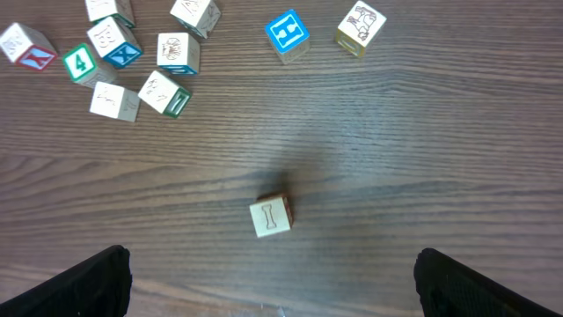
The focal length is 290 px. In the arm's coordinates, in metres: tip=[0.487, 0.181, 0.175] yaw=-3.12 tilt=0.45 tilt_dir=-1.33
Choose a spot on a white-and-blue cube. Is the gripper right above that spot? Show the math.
White-and-blue cube: pixel (286, 30)
Spot straight below the gripper: (299, 196)
Gap right in the image ≈ -0.011 m
Gap up in the image ≈ 0.146 m
Image right, in the arm's axes = (cos(yaw), sin(yaw)) = (cos(-3.12), sin(-3.12)) = (-1.000, -0.022)
Image up, in the arm's axes = (-sin(yaw), cos(yaw)) = (0.022, -1.000)
Move = gap right × image right + gap up × image up = -0.011 × (-1.000, -0.022) + 0.146 × (0.022, -1.000) = (0.014, -0.146) m
Goal = tip + move = (0.487, 0.181) + (0.014, -0.146) = (0.501, 0.035) m
Length of the move = √(0.014² + (-0.146)²) = 0.147 m
Lined up (within 0.02 m)? 0.147 ≥ 0.02, so no
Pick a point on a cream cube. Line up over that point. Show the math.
Cream cube: pixel (116, 100)
Spot straight below the gripper: (299, 196)
Gap right in the image ≈ -0.171 m
Gap up in the image ≈ 0.091 m
Image right, in the arm's axes = (cos(yaw), sin(yaw)) = (cos(-3.12), sin(-3.12)) = (-1.000, -0.022)
Image up, in the arm's axes = (-sin(yaw), cos(yaw)) = (0.022, -1.000)
Move = gap right × image right + gap up × image up = -0.171 × (-1.000, -0.022) + 0.091 × (0.022, -1.000) = (0.173, -0.087) m
Goal = tip + move = (0.487, 0.181) + (0.173, -0.087) = (0.660, 0.094) m
Length of the move = √(0.173² + (-0.087)²) = 0.194 m
Lined up already (within 0.02 m)? 0.194 ≥ 0.02, so no
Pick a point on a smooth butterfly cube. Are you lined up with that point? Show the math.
Smooth butterfly cube: pixel (362, 23)
Spot straight below the gripper: (299, 196)
Gap right in the image ≈ 0.053 m
Gap up in the image ≈ 0.149 m
Image right, in the arm's axes = (cos(yaw), sin(yaw)) = (cos(-3.12), sin(-3.12)) = (-1.000, -0.022)
Image up, in the arm's axes = (-sin(yaw), cos(yaw)) = (0.022, -1.000)
Move = gap right × image right + gap up × image up = 0.053 × (-1.000, -0.022) + 0.149 × (0.022, -1.000) = (-0.050, -0.150) m
Goal = tip + move = (0.487, 0.181) + (-0.050, -0.150) = (0.437, 0.031) m
Length of the move = √((-0.050)² + (-0.150)²) = 0.158 m
Lined up (within 0.02 m)? 0.158 ≥ 0.02, so no
